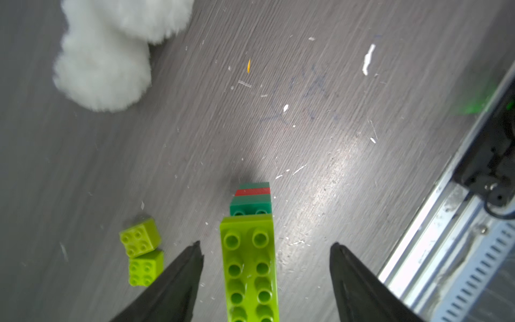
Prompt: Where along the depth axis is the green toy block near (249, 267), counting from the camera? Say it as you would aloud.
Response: Four inches

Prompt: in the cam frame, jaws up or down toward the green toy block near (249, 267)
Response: Down

